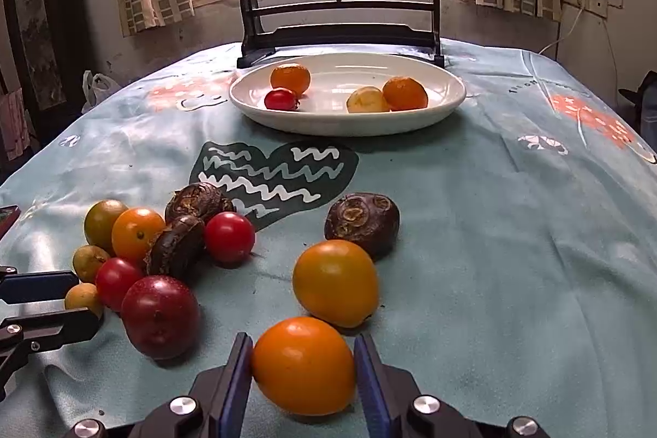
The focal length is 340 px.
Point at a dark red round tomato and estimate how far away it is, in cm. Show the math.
Location: (230, 237)
Endpoints: (229, 212), (229, 264)
Apparent size = 264 - 212 = 52 px
Real size ≈ 3.0 cm
Depth = focal length · real size / apparent size = 340 · 3.0 / 52 = 19.6 cm
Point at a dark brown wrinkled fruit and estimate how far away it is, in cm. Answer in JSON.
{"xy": [366, 219], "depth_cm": 17.6}
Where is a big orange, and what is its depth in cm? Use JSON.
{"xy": [303, 362], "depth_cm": 10.8}
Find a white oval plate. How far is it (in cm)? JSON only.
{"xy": [336, 74], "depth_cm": 40.6}
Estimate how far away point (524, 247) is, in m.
0.17
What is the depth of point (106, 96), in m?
1.03
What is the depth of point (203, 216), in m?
0.20
